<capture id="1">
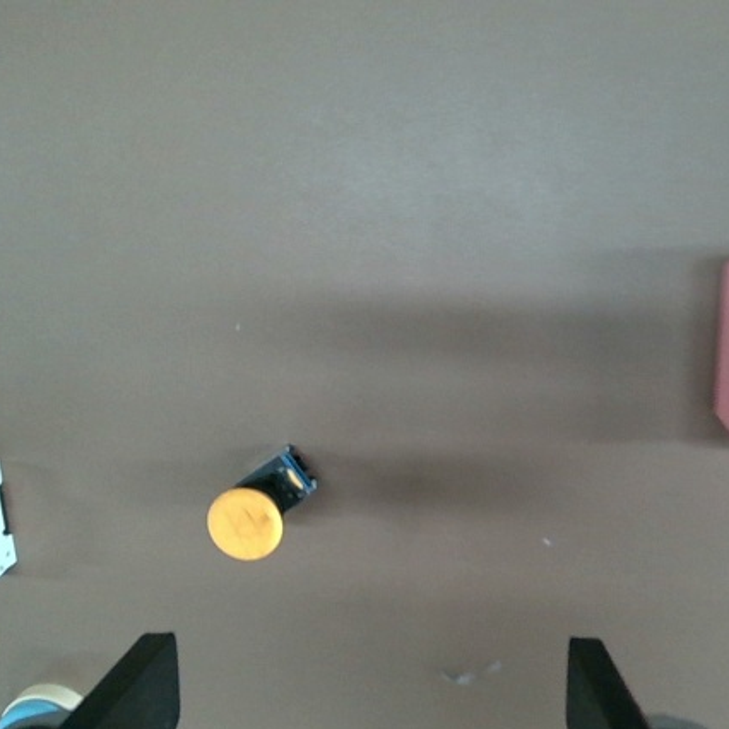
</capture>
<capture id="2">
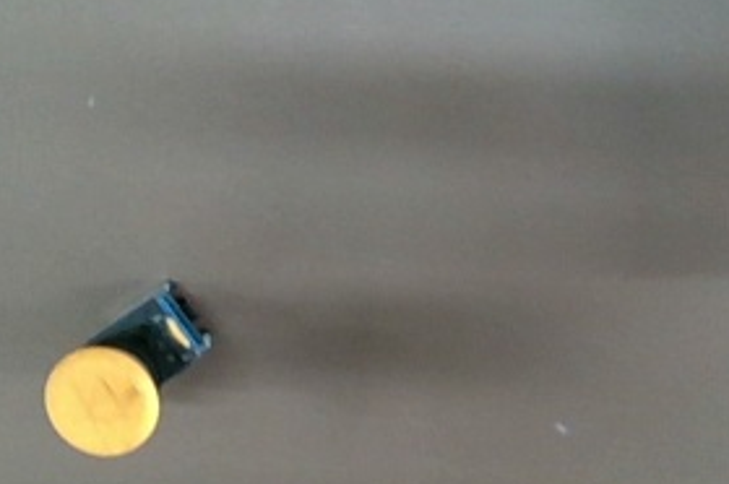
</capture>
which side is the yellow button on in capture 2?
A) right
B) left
B)
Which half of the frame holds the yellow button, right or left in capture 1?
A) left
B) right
A)
